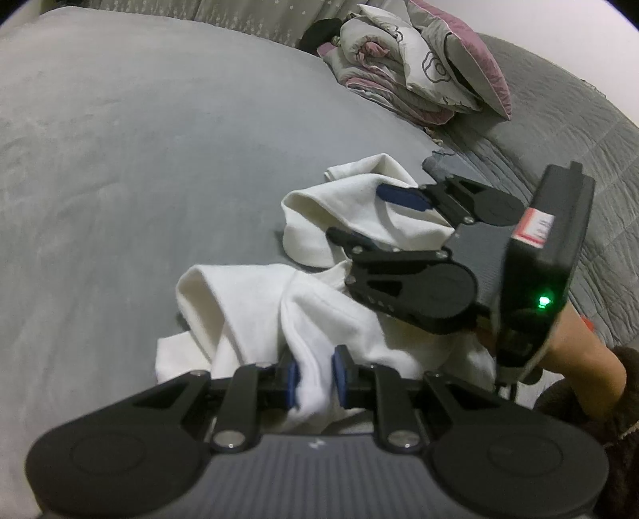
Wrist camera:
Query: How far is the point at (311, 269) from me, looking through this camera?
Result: 0.254 m.
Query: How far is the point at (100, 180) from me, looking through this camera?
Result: 0.195 m.
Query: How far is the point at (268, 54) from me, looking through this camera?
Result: 0.811 m.
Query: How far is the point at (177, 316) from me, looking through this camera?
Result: 0.169 m.
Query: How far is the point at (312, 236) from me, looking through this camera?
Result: 0.249 m.
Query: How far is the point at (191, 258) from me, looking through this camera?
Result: 0.200 m.
